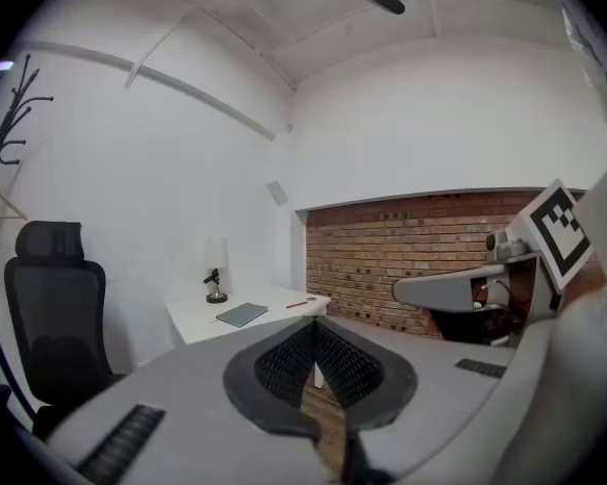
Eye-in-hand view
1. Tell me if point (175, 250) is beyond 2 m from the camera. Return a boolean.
False
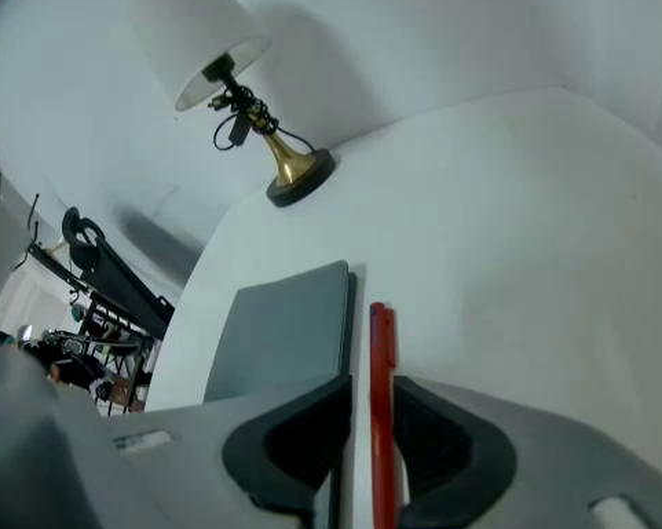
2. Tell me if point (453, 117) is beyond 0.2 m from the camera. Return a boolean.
True
